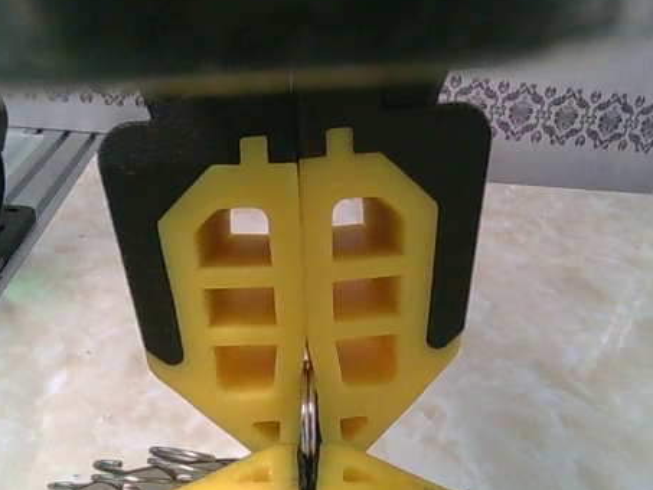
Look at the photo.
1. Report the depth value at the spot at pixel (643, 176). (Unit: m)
Around 0.756 metres.
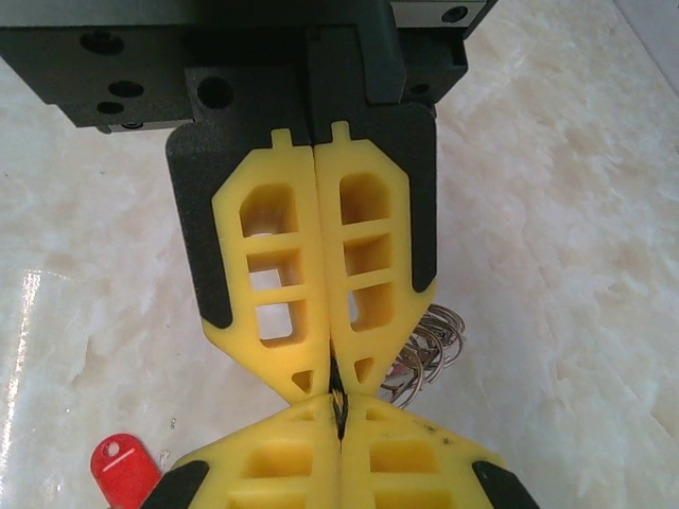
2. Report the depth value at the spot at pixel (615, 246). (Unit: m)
Around 0.358 metres.
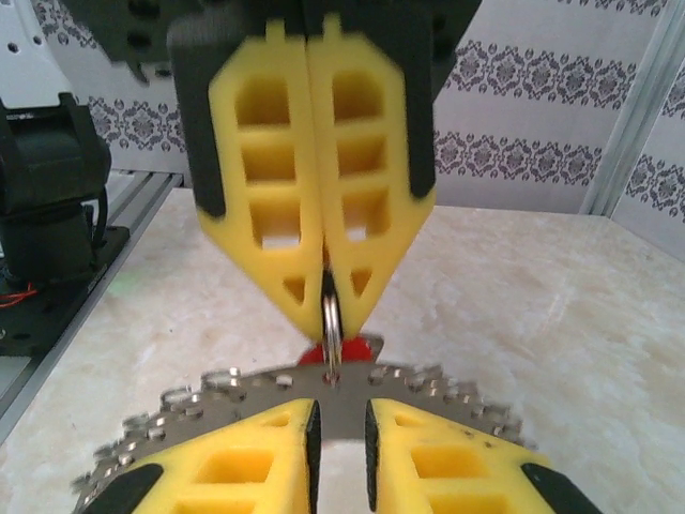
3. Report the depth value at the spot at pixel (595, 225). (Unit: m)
Around 0.672 metres.
